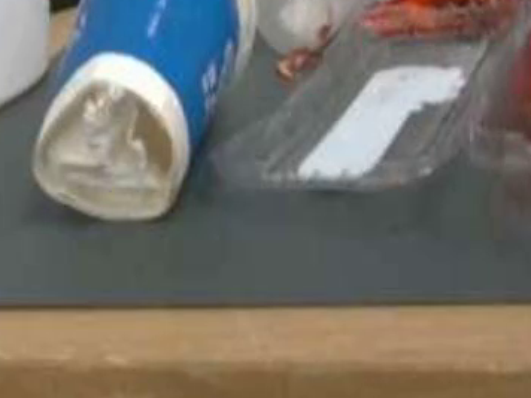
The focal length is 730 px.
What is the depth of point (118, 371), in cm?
22.9
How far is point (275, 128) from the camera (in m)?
0.352
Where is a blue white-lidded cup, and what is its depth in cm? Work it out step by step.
Location: (166, 23)
Edge pixels: (73, 34), (228, 83)
Size in pixels = √((228 - 73)² + (83 - 34)²) = 163 px
True size ≈ 7.2 cm
Depth = focal length · true size / size in pixels = 730 · 7.2 / 163 = 32.2 cm
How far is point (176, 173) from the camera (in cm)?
29.0
